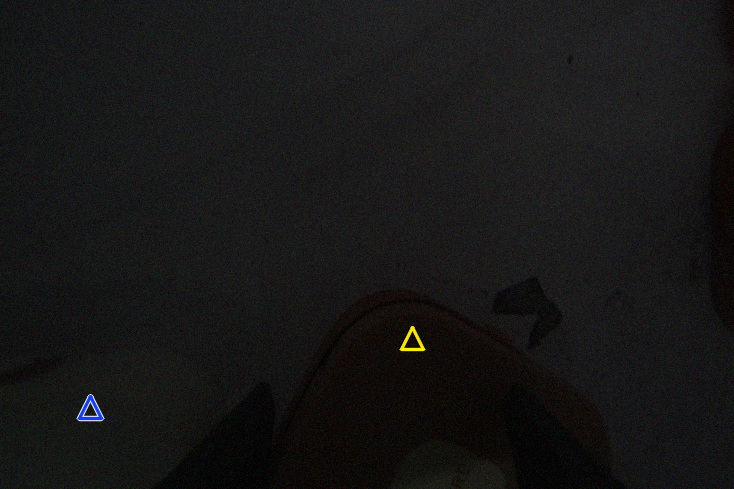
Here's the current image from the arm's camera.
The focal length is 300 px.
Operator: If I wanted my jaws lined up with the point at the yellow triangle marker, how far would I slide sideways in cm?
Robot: Right by 0.5 centimeters
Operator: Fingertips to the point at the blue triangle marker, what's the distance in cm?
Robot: 7.9 centimeters
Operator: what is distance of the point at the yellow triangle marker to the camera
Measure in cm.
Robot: 8.9 centimeters
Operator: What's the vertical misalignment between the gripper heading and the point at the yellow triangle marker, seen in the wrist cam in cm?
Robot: Up by 2.1 centimeters
